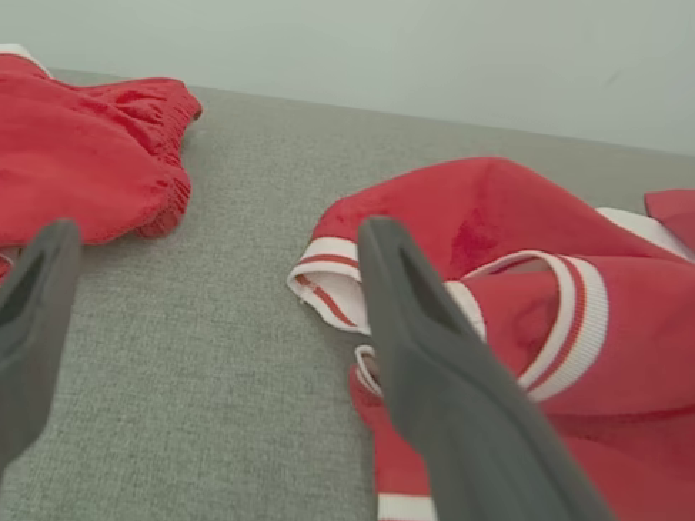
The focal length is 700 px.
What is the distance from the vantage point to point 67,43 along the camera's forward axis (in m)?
0.62

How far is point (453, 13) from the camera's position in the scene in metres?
0.62

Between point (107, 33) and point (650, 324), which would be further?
point (107, 33)

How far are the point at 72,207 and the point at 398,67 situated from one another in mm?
451

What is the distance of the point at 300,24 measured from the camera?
2.042 feet

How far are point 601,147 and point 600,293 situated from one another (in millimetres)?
290

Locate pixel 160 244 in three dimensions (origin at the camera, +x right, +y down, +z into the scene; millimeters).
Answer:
(-82, -7, 300)

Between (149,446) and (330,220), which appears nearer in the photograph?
(149,446)

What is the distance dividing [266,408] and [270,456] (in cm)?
1.9

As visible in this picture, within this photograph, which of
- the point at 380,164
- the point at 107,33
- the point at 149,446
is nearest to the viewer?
the point at 149,446

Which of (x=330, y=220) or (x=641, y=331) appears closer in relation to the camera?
(x=641, y=331)

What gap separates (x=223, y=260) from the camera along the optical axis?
300mm

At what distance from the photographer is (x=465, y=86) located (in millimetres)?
661

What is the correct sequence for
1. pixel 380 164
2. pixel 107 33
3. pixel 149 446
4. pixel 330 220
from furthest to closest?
pixel 107 33 → pixel 380 164 → pixel 330 220 → pixel 149 446

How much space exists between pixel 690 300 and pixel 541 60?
0.46m

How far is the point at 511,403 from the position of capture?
0.08 meters

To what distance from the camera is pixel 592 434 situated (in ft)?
0.81

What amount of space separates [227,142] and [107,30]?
30.7cm

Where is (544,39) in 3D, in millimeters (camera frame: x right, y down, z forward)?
(172, -197, 642)

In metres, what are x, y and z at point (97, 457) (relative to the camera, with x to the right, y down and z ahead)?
(-0.080, 0.064, 0.216)

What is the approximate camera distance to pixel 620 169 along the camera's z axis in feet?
1.51

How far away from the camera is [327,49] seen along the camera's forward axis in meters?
0.64

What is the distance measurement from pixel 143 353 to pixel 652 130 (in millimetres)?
587
